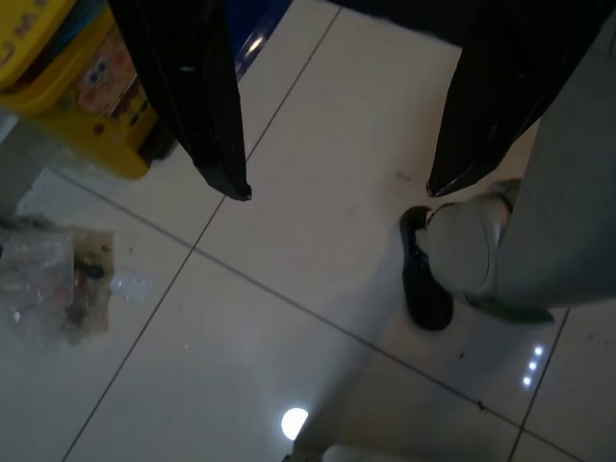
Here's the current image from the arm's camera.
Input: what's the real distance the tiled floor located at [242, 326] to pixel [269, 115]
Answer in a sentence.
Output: The real-world distance between the tiled floor located at [242, 326] and pixel [269, 115] is approximately 37.9 cm.
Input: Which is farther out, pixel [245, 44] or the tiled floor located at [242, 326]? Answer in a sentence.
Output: Between pixel [245, 44] and the tiled floor located at [242, 326], the more distant from the lens is pixel [245, 44].
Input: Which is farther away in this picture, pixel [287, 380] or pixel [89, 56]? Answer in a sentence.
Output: Of pixel [287, 380] and pixel [89, 56], the one with the larger depth is pixel [287, 380].
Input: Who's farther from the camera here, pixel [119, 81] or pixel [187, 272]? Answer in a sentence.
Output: Comparing pixel [187, 272] and pixel [119, 81], the more distant object is pixel [187, 272].
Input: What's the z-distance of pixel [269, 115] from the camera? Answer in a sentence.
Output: Pixel [269, 115] is at a depth of 69.5 cm.
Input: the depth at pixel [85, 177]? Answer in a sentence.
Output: The distance between the lens and pixel [85, 177] is 71.0 cm.
